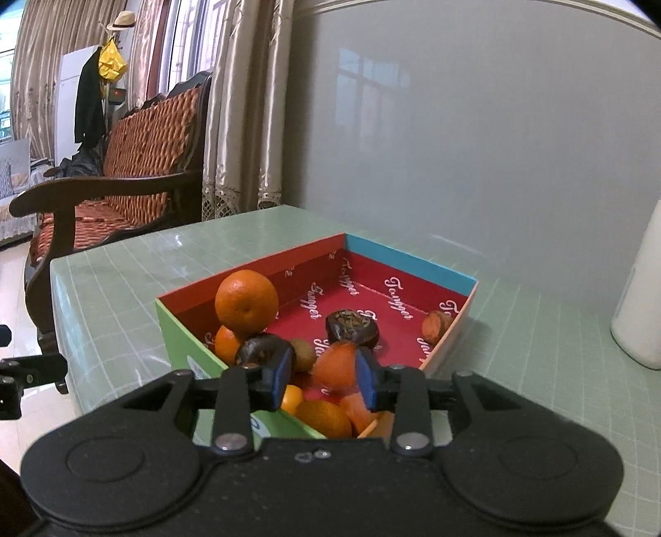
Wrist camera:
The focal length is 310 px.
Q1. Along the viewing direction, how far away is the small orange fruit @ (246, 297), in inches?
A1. Its depth is about 7.4in.

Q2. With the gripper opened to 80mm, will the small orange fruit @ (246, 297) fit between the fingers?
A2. Yes

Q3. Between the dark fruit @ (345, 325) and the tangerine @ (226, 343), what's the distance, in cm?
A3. ~9.6cm

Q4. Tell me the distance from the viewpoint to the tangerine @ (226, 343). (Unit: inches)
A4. That's 8.3in.

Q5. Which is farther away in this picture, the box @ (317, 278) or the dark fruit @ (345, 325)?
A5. The box, it's more distant.

